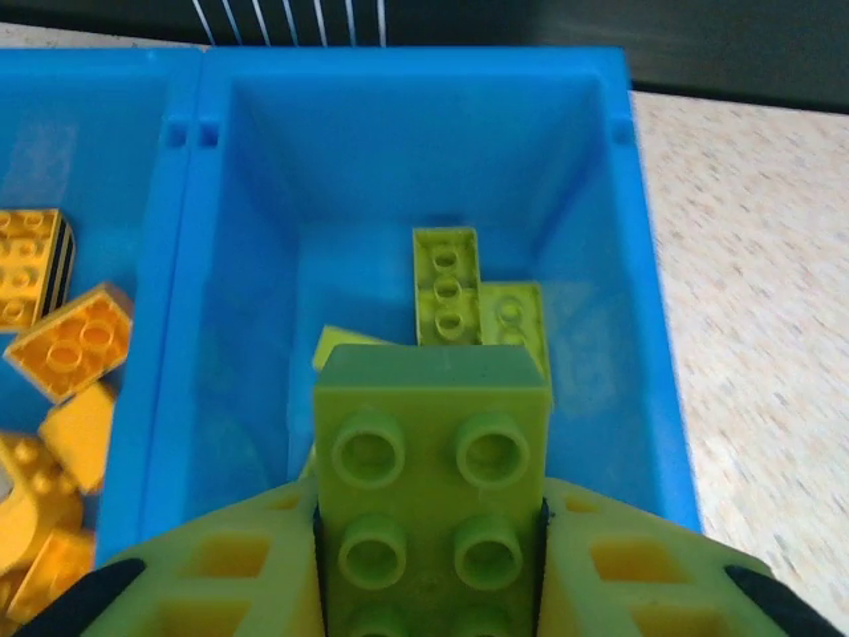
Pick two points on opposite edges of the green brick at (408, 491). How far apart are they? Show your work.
Actual span ~ 3.2 cm
Opposite edges: (317, 491), (543, 491)
Apparent span = 543 - 317 = 226 px
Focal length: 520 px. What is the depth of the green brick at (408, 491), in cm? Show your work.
Distance from the camera = focal length * actual span / apparent span = 520 * 3.2 / 226 = 7.4 cm
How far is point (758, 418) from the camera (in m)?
0.263
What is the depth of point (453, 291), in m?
0.261
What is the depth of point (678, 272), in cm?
28.6
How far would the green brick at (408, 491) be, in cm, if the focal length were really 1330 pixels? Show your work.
Distance from the camera = focal length * actual span / apparent span = 1330 * 3.2 / 226 = 18.8 cm
